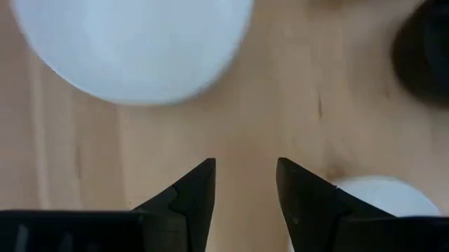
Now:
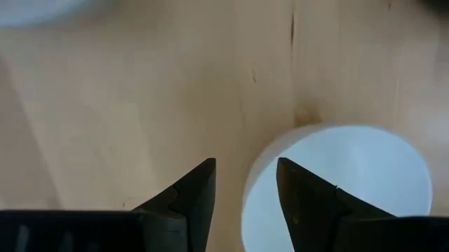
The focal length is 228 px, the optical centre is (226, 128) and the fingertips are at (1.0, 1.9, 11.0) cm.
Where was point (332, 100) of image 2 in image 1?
[355, 162]
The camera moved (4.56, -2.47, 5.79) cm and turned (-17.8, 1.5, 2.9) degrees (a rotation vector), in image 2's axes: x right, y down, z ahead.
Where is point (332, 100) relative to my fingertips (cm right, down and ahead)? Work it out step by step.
Match in image 1: (355, 162)
Lens distortion: small
Corrected for the turn = (355, 162) rotated by (17.8, -1.5, -2.9) degrees = (348, 84)
Disparity in x = 348 - 332 = 16 px
Pixels from centre = 348 - 226 = 122 px
Depth = (focal length × move right - pixels from centre × move ahead) / disparity = (228 × 4.56 - 122 × 5.79) / 16 = (1039.68 - 706.38) / 16 = 333.3 / 16 = 20.8 cm
Right of the camera = (x - centre x) × depth / focal length = (332 - 226) × 20.8 / 228 = 9.7 cm
Down from the camera = (y - centre y) × depth / focal length = (100 - 128) × 20.8 / 228 = -2.6 cm
Offset = (right, down, depth) - fingertips = (9.7, -2.6, 20.8) - (1.0, 1.9, 11.0) = (8.7, -4.5, 9.8) cm
Between the fingers? no
